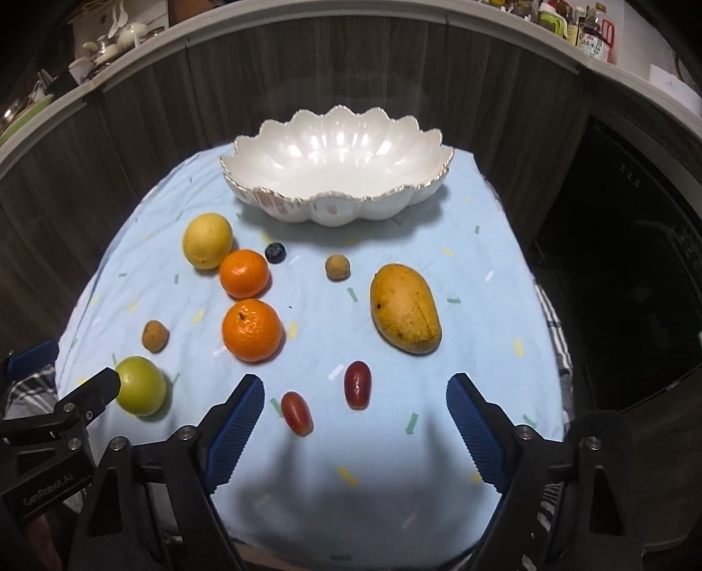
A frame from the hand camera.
(1) To switch this shot from landscape to portrait, suppose you rotate it a quarter turn to the right, clockwise. Would the mango then sit above or below the yellow citrus?
Solution: below
(2) Would pushing the mango toward the dark blueberry send it rightward in this image?
Solution: no
(3) To tow the yellow citrus further from the centre of the photo, which side of it should the rope be tied to, left or right?
Solution: left
